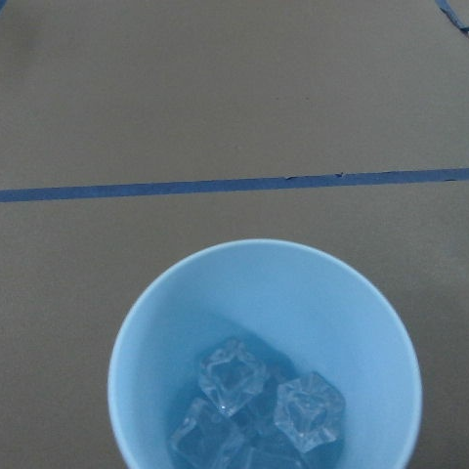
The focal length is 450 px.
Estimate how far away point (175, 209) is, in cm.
25.7
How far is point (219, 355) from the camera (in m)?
0.156
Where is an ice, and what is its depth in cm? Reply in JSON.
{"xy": [311, 405], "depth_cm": 15.8}
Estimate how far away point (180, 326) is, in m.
0.139
